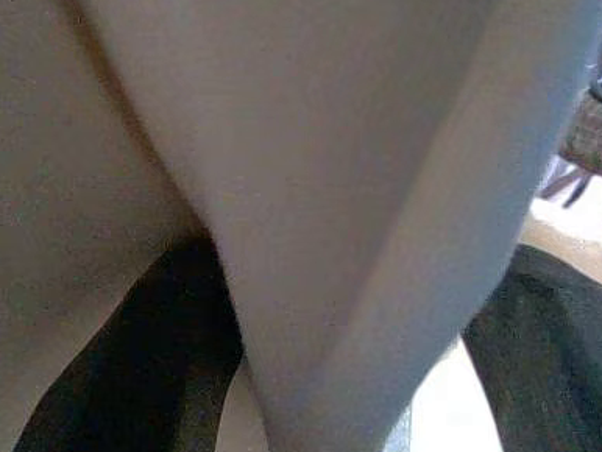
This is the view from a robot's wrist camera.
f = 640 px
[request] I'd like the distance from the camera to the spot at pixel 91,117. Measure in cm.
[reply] Estimated at 7.8 cm.
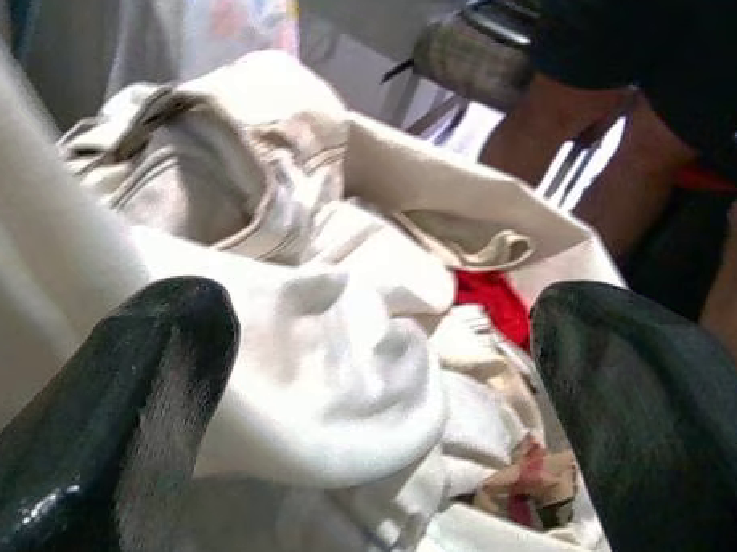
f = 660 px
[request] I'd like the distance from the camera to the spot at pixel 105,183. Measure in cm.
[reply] Estimated at 28.0 cm.
